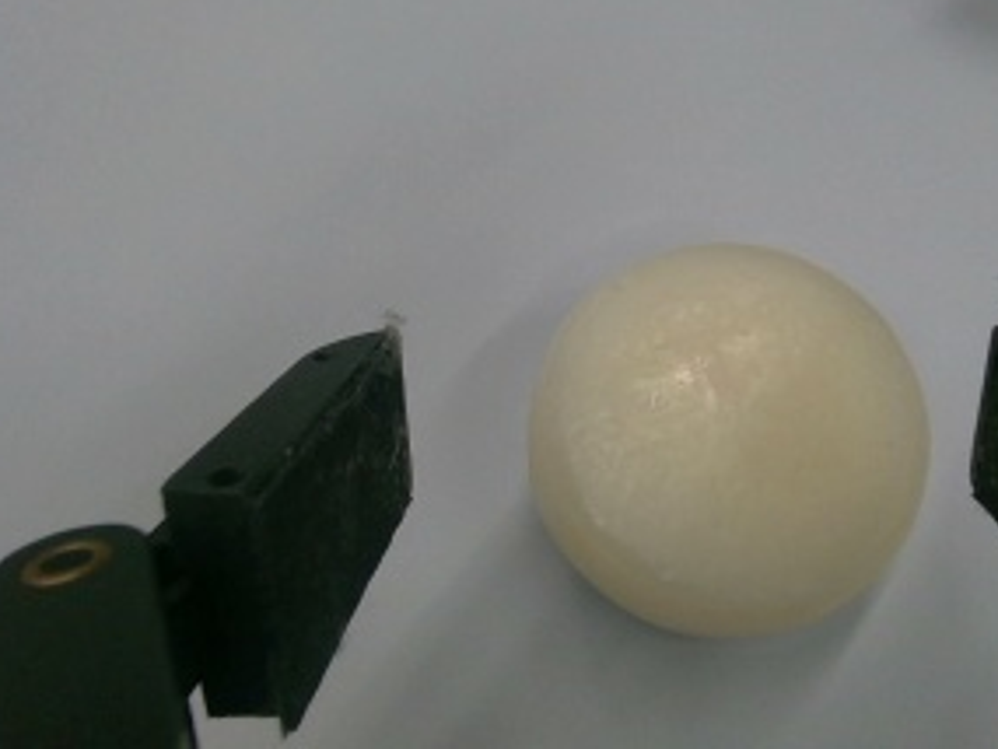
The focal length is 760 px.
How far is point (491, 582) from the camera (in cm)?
14.1
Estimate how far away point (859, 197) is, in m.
0.18
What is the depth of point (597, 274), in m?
0.17
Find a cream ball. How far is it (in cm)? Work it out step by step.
Location: (730, 439)
Opposite edges: (530, 441), (929, 441)
Size in pixels = 929 - 530 = 399 px
Real size ≈ 6.5 cm
Depth = focal length · real size / size in pixels = 760 · 6.5 / 399 = 12.4 cm
